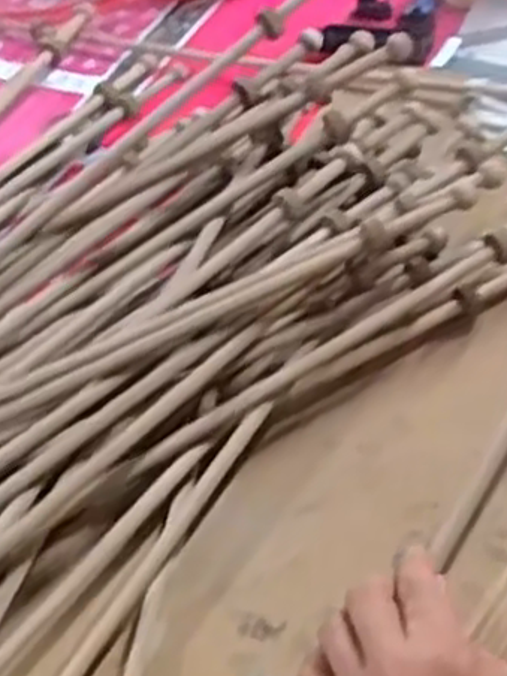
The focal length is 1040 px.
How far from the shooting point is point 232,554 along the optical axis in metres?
0.632

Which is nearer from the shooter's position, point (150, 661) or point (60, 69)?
point (150, 661)

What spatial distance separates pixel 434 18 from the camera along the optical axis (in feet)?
3.249

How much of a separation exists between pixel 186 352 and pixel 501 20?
0.505 meters

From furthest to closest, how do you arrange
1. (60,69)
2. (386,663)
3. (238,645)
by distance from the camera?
(60,69) > (238,645) > (386,663)

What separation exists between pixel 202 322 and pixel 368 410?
137 millimetres

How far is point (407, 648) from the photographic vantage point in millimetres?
443

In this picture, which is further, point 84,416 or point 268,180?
point 268,180

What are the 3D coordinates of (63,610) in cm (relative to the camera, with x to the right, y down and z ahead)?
(-11.2, 16.3, 61.6)

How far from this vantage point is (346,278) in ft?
2.218

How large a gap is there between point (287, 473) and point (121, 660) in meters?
0.157

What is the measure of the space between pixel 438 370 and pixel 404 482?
3.92 inches

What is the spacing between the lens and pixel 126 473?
63.1cm

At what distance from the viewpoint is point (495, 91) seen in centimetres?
86.0

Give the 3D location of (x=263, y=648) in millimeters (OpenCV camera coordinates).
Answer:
(6, 180, 589)

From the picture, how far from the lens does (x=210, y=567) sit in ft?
2.053

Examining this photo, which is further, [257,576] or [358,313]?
[358,313]

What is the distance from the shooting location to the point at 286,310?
0.664 meters

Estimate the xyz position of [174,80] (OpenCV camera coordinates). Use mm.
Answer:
(-67, -223, 929)

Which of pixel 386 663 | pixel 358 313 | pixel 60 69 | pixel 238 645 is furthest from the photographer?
pixel 60 69

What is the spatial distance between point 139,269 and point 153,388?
0.123 metres

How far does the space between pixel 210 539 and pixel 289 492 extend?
2.41 inches

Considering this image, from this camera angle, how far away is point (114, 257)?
2.358 feet
